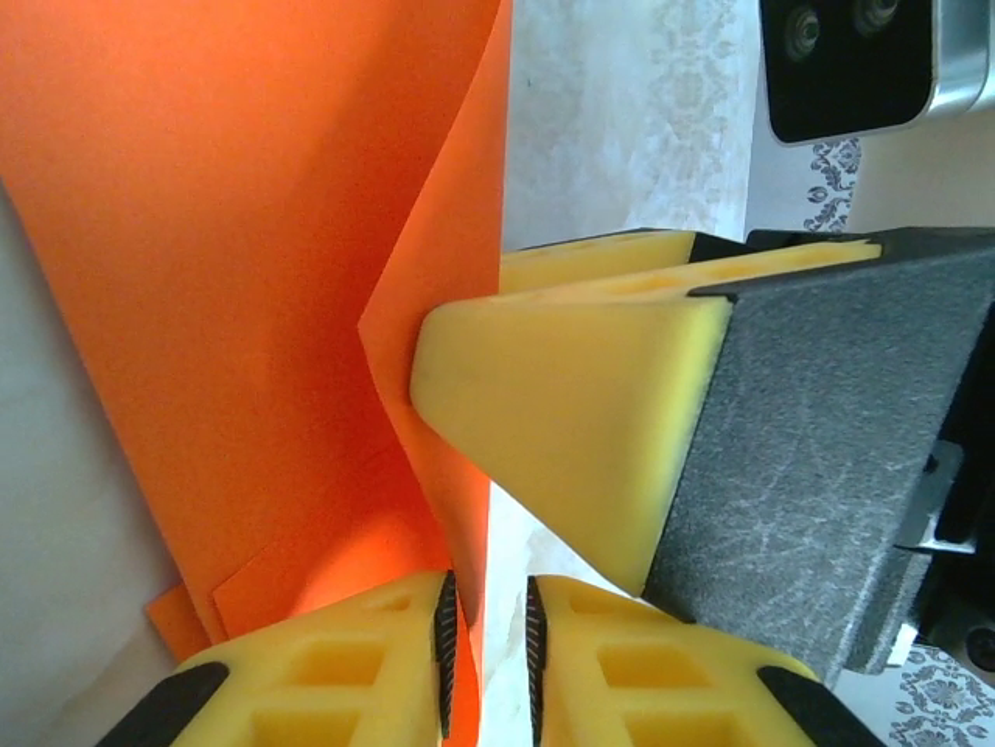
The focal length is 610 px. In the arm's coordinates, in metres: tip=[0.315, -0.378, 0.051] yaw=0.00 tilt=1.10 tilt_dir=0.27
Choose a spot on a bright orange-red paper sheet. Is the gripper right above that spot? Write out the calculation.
Bright orange-red paper sheet: pixel (251, 185)
Spot straight below the gripper: (349, 557)
Gap right in the image ≈ -0.015 m
Gap up in the image ≈ 0.061 m
Image right, in the arm's axes = (cos(yaw), sin(yaw)) = (cos(0.00), sin(0.00)) = (1.000, 0.000)
Image up, in the arm's axes = (-sin(yaw), cos(yaw)) = (0.000, 1.000)
Move = gap right * image right + gap up * image up = -0.015 * (1.000, 0.000) + 0.061 * (0.000, 1.000) = (-0.015, 0.061) m
Goal = tip + move = (0.315, -0.378) + (-0.015, 0.061) = (0.300, -0.317) m
Length of the move = sqrt((-0.015)^2 + 0.061^2) = 0.063 m
Lined up (within 0.02 m)? 0.063 >= 0.02, so no
